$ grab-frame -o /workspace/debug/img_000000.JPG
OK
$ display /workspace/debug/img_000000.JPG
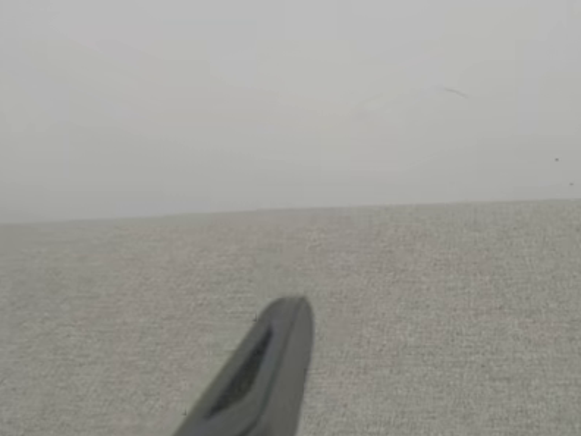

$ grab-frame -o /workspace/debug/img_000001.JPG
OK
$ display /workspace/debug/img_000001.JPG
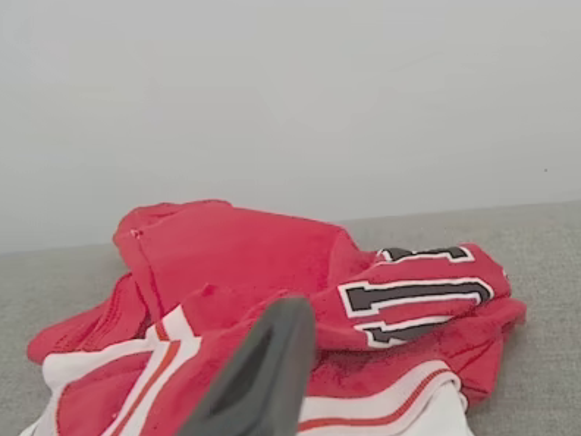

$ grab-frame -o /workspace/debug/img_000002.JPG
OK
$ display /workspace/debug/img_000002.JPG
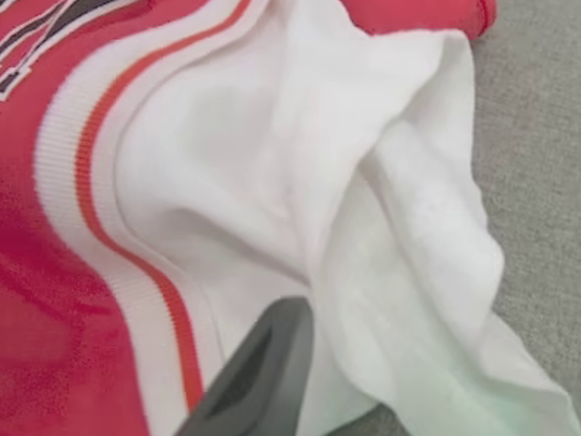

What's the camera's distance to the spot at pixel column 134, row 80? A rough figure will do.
15 cm
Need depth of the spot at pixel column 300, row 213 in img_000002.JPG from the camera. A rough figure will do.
13 cm
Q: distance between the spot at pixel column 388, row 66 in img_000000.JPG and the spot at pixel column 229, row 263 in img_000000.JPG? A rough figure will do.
23 cm
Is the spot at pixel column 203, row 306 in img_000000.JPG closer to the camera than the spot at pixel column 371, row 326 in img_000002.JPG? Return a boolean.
false
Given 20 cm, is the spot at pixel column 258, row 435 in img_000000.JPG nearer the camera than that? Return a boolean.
true
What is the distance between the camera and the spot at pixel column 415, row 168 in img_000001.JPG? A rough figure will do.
61 cm
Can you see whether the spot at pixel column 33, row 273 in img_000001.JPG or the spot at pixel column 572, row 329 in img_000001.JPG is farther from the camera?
the spot at pixel column 33, row 273 in img_000001.JPG
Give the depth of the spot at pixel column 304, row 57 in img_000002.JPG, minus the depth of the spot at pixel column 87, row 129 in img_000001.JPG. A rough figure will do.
-49 cm
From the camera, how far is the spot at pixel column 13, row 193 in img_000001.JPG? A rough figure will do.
67 cm
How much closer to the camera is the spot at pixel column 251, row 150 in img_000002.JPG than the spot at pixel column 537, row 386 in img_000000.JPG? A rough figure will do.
14 cm
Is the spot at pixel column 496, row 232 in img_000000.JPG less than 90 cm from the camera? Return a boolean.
true
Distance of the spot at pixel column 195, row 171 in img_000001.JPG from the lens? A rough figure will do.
64 cm
